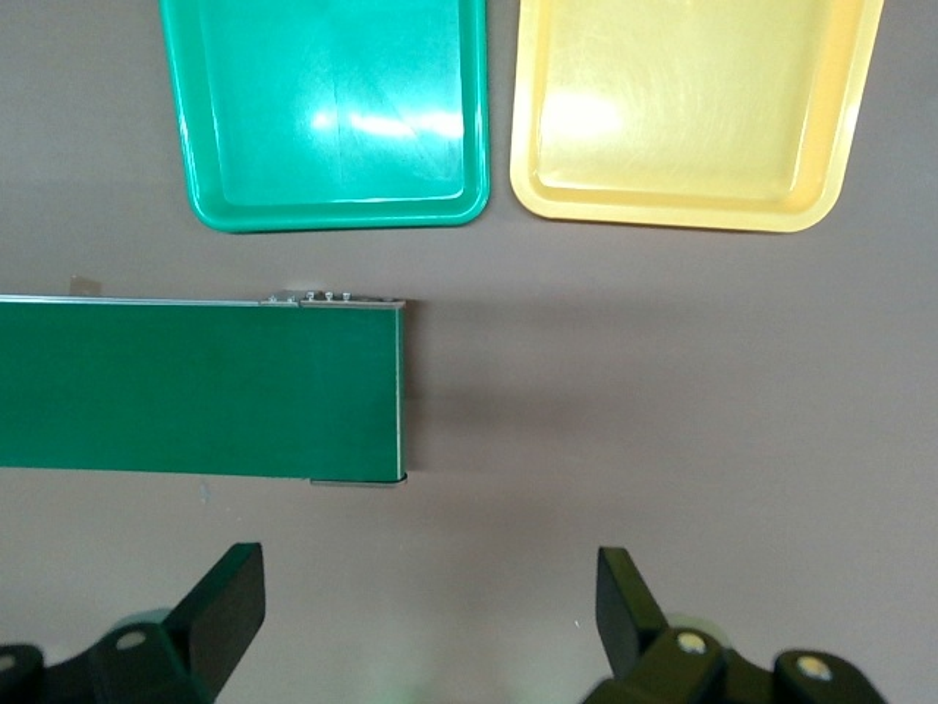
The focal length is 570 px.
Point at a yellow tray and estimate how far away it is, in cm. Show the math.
Pixel: (689, 113)
Opposite edges: (515, 115), (856, 115)
Size in the image = 856 - 515 = 341 px
True size ~ 26.4 cm
Distance = focal length * true size / size in the image = 570 * 26.4 / 341 = 44.1 cm
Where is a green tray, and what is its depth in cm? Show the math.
Pixel: (330, 116)
Opposite edges: (178, 116), (487, 110)
Size in the image = sqrt((487 - 178)**2 + (116 - 110)**2) = 309 px
True size ~ 25.2 cm
Distance = focal length * true size / size in the image = 570 * 25.2 / 309 = 46.5 cm
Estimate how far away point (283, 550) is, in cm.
58.7
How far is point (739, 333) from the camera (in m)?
0.507
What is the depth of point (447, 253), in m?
0.499
